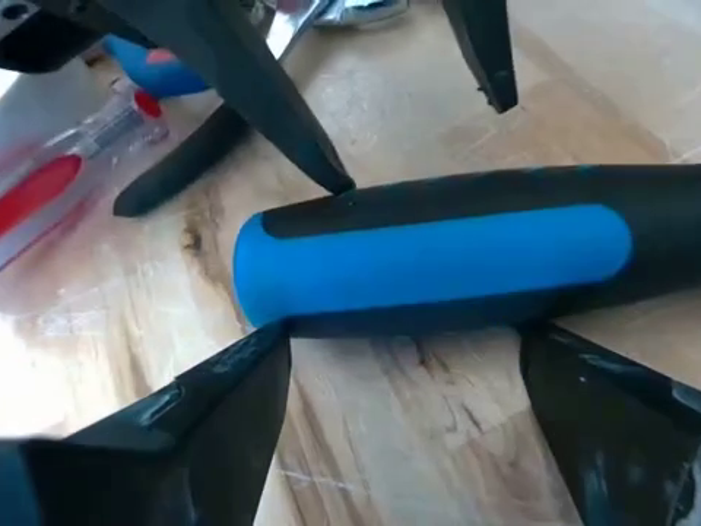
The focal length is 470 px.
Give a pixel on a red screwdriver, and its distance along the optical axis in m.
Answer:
[10,219], 0.149 m

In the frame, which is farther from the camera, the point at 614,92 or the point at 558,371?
the point at 614,92

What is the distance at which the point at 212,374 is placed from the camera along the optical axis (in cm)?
7.5

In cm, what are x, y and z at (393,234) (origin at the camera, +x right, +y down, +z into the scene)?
(0.8, -0.5, 9.1)

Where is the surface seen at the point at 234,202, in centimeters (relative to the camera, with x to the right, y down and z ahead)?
(-3.7, -1.9, 15.3)

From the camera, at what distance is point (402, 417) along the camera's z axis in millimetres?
106

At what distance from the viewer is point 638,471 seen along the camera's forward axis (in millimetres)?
69

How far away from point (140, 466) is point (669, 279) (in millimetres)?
92

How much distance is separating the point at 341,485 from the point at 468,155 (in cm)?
9.5

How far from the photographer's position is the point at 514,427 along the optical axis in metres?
0.099

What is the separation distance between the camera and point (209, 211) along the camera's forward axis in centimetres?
15.4

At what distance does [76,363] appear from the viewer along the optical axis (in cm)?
13.7

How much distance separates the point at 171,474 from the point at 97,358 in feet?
0.321

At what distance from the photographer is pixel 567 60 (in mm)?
148

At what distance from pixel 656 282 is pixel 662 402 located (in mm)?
30

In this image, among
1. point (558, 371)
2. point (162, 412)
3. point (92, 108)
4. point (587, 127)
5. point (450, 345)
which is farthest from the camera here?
point (92, 108)

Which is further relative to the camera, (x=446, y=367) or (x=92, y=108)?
(x=92, y=108)

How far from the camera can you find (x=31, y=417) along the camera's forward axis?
13.1cm
